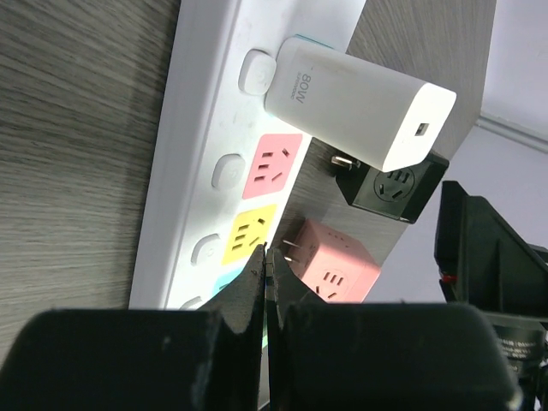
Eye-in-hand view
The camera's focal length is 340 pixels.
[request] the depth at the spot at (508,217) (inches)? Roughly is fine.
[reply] ~29 inches
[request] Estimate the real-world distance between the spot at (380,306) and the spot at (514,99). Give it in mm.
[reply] ~762 millimeters
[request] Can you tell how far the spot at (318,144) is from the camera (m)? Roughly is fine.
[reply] ~0.25 meters
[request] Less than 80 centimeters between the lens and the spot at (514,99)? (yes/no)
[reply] Yes
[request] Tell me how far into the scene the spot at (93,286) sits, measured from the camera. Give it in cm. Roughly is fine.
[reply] ~16 centimeters
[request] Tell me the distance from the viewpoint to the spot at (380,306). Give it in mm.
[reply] ~35 millimeters
